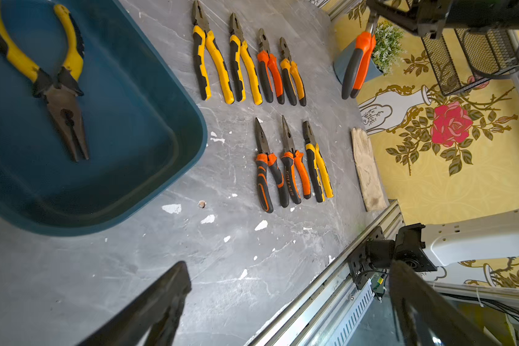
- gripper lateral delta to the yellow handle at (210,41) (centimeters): 13 to the left
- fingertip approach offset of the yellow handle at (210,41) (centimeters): 33
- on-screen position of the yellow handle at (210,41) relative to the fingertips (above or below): above
